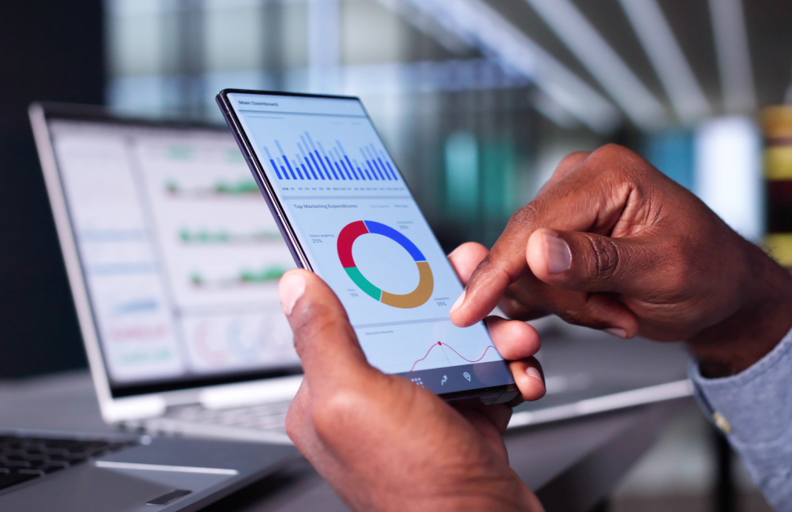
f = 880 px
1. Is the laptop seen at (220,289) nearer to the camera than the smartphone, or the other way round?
The smartphone
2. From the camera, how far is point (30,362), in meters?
0.734 metres
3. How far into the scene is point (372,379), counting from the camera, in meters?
0.306 metres
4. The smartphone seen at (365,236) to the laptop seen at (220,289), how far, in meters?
0.228 metres
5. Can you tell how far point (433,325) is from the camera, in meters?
0.380 metres
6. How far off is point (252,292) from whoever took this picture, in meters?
0.603 metres
